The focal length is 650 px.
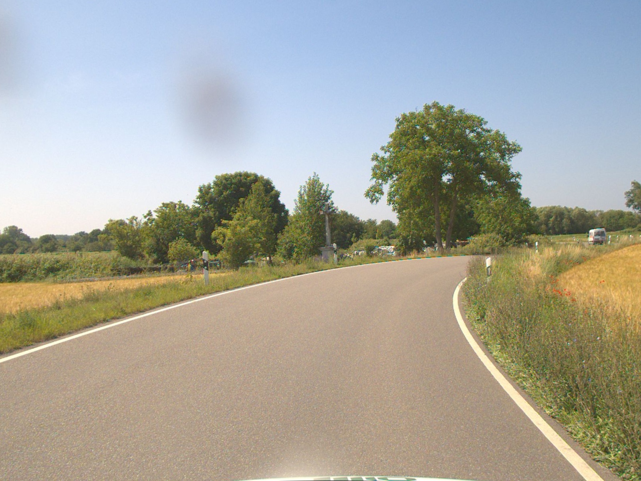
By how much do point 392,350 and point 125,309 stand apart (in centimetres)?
569

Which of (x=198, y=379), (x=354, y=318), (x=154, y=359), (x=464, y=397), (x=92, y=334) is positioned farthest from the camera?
(x=354, y=318)

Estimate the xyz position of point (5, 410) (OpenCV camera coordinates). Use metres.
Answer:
(-2.70, 1.38, 5.58)

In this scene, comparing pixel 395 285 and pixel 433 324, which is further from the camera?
pixel 395 285

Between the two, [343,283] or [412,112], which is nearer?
[343,283]

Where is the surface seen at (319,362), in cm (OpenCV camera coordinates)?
(-2, 140, 776)

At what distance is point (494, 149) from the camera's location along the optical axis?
2008 inches

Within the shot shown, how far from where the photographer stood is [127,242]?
7335 cm

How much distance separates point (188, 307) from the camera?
13370 mm

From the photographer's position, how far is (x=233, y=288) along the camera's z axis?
18.0 metres

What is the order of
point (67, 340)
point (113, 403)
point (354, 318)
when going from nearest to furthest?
point (113, 403)
point (67, 340)
point (354, 318)

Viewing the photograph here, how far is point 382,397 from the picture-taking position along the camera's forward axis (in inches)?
245

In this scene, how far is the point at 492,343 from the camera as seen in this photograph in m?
9.39

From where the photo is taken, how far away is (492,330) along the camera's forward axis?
991 cm

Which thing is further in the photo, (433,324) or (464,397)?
(433,324)

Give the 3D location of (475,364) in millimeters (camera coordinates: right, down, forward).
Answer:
(1916, 1458, 7956)

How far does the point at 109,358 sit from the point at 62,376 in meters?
1.12

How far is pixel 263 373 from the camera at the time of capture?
721 cm

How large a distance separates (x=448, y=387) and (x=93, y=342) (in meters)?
5.05

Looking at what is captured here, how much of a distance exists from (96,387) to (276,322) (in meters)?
5.08

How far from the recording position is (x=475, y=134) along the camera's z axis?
5457 cm

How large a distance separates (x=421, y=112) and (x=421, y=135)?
5044mm

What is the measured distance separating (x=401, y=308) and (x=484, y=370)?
21.0ft
